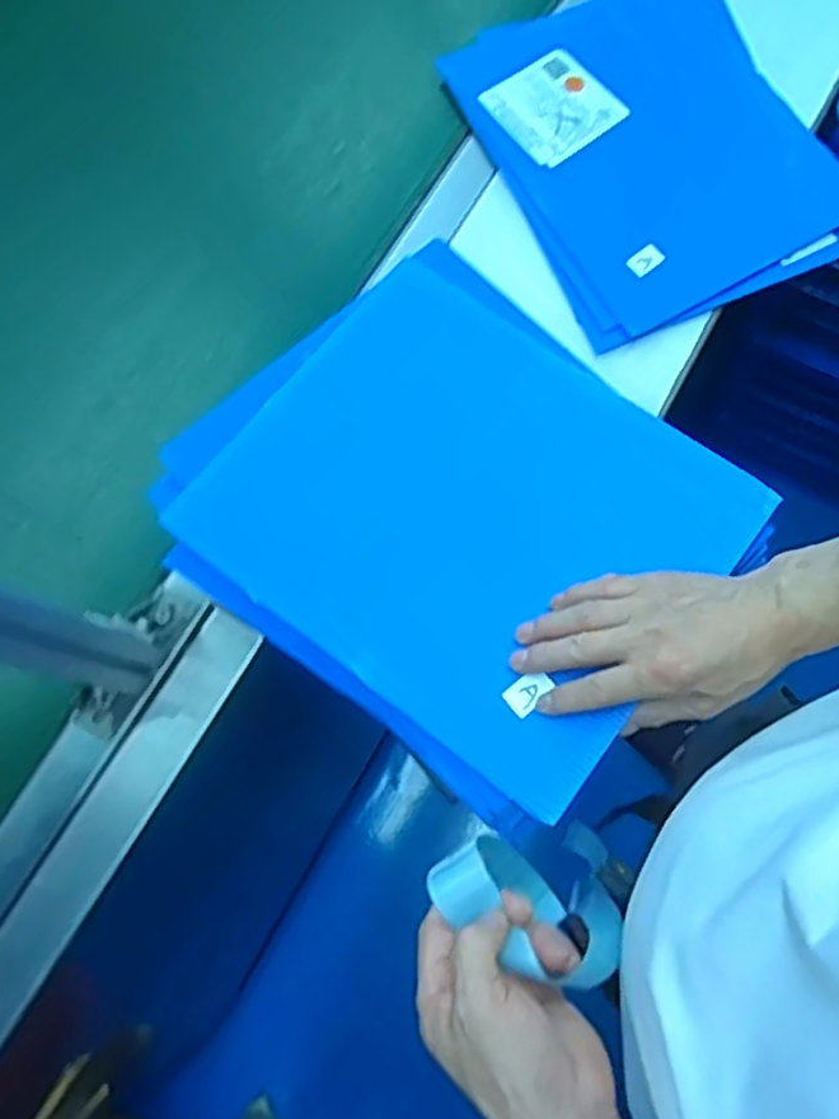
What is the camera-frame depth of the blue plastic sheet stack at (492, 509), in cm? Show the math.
Opposite edges: (186, 430), (612, 744)
Actual size across the view: about 37.3 cm
Size in the image = sqrt((612 - 186)^2 + (744 - 430)^2) = 529 px
Focal length: about 830 px
Depth = focal length * actual size / size in the image = 830 * 37.3 / 529 = 58.5 cm
